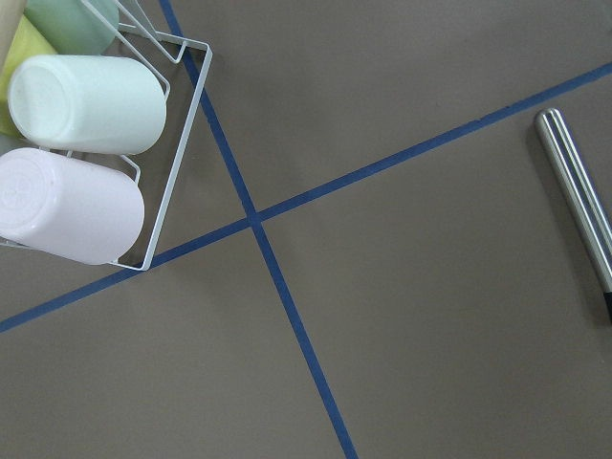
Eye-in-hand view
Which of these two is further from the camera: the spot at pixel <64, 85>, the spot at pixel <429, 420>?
spot at pixel <429, 420>
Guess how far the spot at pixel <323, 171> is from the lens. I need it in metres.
0.426
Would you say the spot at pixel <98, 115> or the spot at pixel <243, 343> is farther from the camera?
spot at pixel <243, 343>
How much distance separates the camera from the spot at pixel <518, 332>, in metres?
0.402
